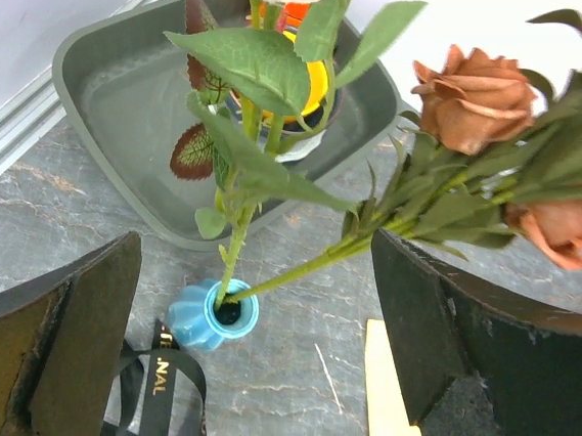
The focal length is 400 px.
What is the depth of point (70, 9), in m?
0.431
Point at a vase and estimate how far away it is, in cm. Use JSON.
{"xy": [198, 328], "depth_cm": 29.0}
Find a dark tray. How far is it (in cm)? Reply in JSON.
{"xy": [119, 75], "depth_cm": 44.0}
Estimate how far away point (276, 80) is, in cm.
11.5
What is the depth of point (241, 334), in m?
0.267
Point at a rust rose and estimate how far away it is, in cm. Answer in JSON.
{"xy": [478, 100], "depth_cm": 15.1}
